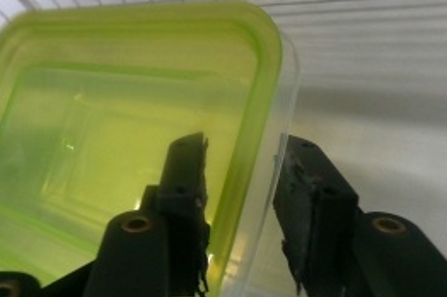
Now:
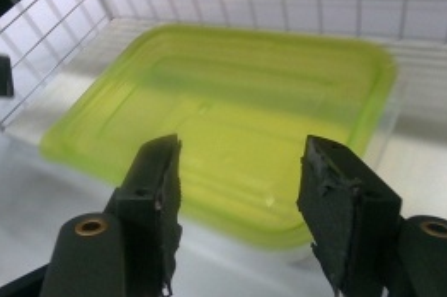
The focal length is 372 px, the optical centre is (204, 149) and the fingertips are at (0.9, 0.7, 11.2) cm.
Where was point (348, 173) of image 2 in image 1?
[181, 289]
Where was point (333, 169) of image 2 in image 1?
[160, 241]
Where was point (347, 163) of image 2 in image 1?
[184, 240]
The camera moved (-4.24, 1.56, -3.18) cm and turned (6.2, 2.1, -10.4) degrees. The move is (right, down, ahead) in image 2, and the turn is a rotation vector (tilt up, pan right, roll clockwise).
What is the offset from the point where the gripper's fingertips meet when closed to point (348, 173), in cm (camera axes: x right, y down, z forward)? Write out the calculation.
In image 1: (181, 289)
Lens distortion: small
With the camera's turn undone = (181, 289) rotated by (-6.2, -2.1, 10.4) degrees = (136, 329)
Parallax in x = 136 - 348 = -212 px
Pixels from centre = 136 - 204 = -68 px
Depth = (focal length * move right - pixels from centre * move ahead) / parallax = (372 * (-4.24) - (-68) * (-3.18)) / (-212) = (-1577.28 - 216.24) / (-212) = -1793.52 / (-212) = 8.5 cm
Right of the camera = (x - centre x) * depth / focal length = (348 - 204) * 8.5 / 372 = 3.3 cm
Down from the camera = (y - centre y) * depth / focal length = (173 - 149) * 8.5 / 372 = 0.5 cm
From the fingertips = (right, down, depth) - fingertips = (3.3, 0.5, 8.5) - (0.9, 0.7, 11.2) = (2.4, -0.2, -2.7) cm
Between the fingers? maybe
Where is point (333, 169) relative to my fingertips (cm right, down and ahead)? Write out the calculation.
In image 1: (160, 241)
Lens distortion: small
With the camera's turn undone = (160, 241) rotated by (-6.2, -2.1, 10.4) degrees = (124, 274)
Parallax in x = 124 - 333 = -209 px
Pixels from centre = 124 - 204 = -80 px
Depth = (focal length * move right - pixels from centre * move ahead) / parallax = (372 * (-4.24) - (-80) * (-3.18)) / (-209) = (-1577.28 - 254.4) / (-209) = -1831.68 / (-209) = 8.8 cm
Right of the camera = (x - centre x) * depth / focal length = (333 - 204) * 8.8 / 372 = 3.1 cm
Down from the camera = (y - centre y) * depth / focal length = (169 - 149) * 8.8 / 372 = 0.5 cm
From the fingertips = (right, down, depth) - fingertips = (3.1, 0.5, 8.8) - (0.9, 0.7, 11.2) = (2.2, -0.2, -2.4) cm
Between the fingers? maybe
